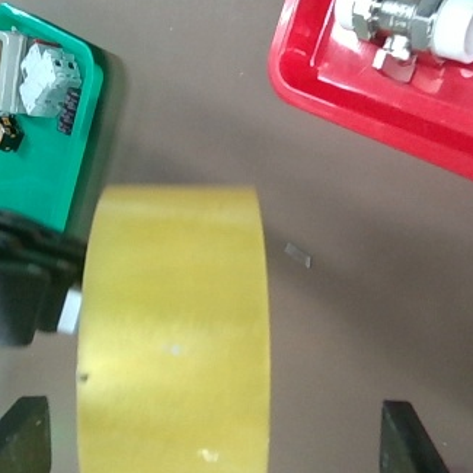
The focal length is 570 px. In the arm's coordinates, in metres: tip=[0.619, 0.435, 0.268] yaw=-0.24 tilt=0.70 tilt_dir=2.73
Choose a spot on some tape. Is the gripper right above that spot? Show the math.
Tape: at (175, 344)
Going straight down, the gripper lands at: (221, 412)
Error right in the image ~ -0.003 m
Error up in the image ~ 0.023 m
Image right, in the arm's axes = (cos(yaw), sin(yaw)) = (cos(-0.24), sin(-0.24)) = (0.971, -0.238)
Image up, in the arm's axes = (-sin(yaw), cos(yaw)) = (0.238, 0.971)
Move = error right * image right + error up * image up = -0.003 * (0.971, -0.238) + 0.023 * (0.238, 0.971) = (0.003, 0.023) m
Target = tip + move = (0.619, 0.435) + (0.003, 0.023) = (0.622, 0.458) m
Distance to move = sqrt(0.003**2 + 0.023**2) = 0.023 m
Lined up (within 0.02 m)? 0.023 >= 0.02, so no
